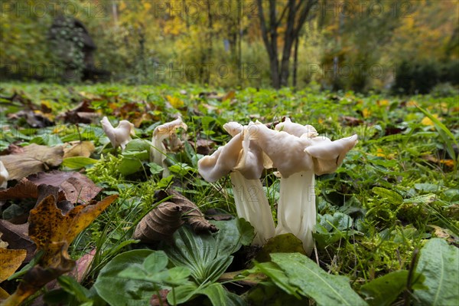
Teleop here, how wide is the mushroom cluster so I can set the jaws?

roughly 88 mm

Checking: how far is the pale mushroom cap at x=301, y=149 from the dry curled leaf at x=60, y=223?

Roughly 155 mm in a straight line.

how long is the thing, the fluted mushroom stem at x=297, y=208

55 mm or so.

